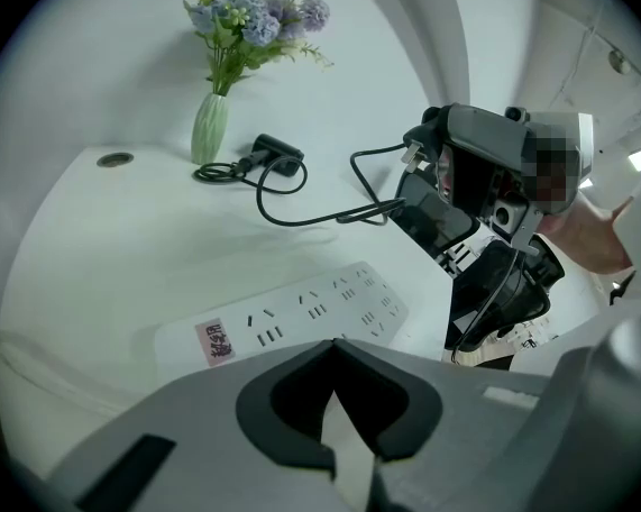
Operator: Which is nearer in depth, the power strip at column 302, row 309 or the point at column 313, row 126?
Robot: power strip at column 302, row 309
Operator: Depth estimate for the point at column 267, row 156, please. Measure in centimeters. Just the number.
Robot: 36.4
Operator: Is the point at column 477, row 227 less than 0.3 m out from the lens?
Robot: Nope
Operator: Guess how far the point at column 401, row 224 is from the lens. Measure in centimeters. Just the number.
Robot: 101.4
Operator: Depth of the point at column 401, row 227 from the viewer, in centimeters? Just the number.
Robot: 102.1
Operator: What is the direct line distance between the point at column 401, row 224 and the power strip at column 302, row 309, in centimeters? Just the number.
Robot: 106.3
